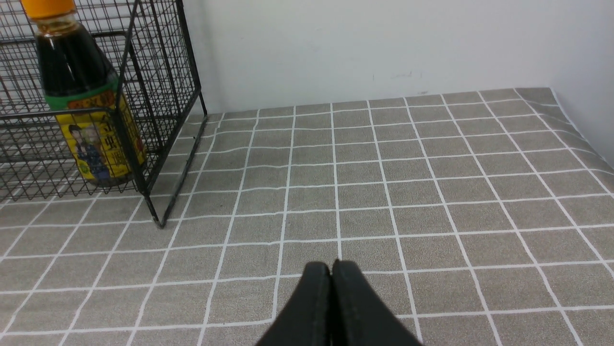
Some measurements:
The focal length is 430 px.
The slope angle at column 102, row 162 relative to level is 85°.
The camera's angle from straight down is 56°.
